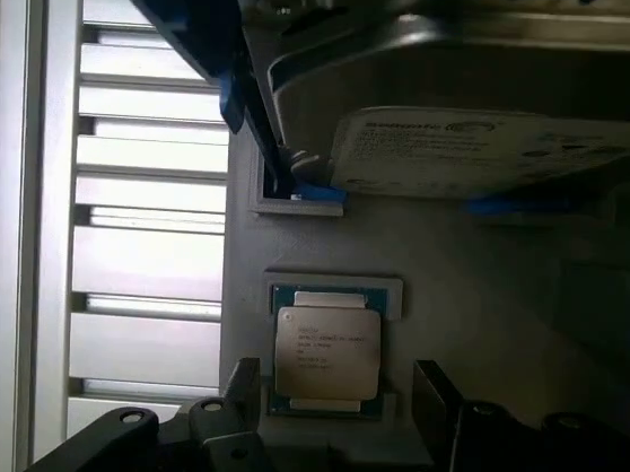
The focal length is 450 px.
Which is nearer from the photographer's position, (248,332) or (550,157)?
(550,157)

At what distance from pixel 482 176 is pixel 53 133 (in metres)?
0.181

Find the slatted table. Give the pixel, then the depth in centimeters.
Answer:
(149,263), 19.7 centimeters

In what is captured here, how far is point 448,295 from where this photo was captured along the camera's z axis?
0.191 meters

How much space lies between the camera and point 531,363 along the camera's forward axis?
0.631 feet

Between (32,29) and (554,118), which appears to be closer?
(554,118)

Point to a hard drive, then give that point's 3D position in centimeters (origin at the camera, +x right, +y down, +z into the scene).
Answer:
(482,139), at (3.2, -1.9, 8.7)

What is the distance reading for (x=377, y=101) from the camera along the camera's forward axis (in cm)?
6.6

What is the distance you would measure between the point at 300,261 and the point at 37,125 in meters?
0.136

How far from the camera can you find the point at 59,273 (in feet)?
0.645

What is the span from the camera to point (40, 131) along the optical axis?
0.198m

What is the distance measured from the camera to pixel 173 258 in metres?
0.197

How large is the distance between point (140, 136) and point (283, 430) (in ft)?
0.476

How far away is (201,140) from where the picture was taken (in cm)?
19.7

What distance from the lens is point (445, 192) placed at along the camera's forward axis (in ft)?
0.551

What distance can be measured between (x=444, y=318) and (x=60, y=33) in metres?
0.210

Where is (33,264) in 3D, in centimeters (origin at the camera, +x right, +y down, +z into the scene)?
(-13.0, 1.3, 19.9)

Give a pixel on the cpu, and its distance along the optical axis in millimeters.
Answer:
(330,352), 177 millimeters

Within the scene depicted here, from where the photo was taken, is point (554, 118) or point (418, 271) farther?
point (418, 271)

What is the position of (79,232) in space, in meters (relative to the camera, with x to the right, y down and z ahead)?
(-0.107, -0.002, 0.197)

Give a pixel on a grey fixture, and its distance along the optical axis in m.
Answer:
(470, 296), 0.192 m
